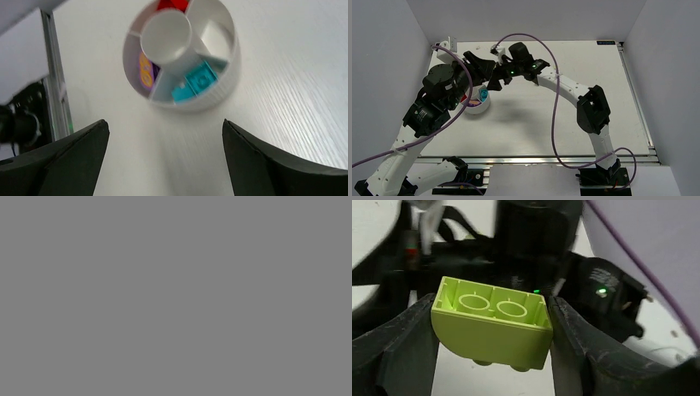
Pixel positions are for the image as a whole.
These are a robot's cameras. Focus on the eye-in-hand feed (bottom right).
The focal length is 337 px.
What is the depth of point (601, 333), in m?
0.097
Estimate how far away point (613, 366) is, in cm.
7.2
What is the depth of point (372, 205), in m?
0.619
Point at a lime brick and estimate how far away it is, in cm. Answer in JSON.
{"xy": [496, 335], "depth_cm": 12.8}
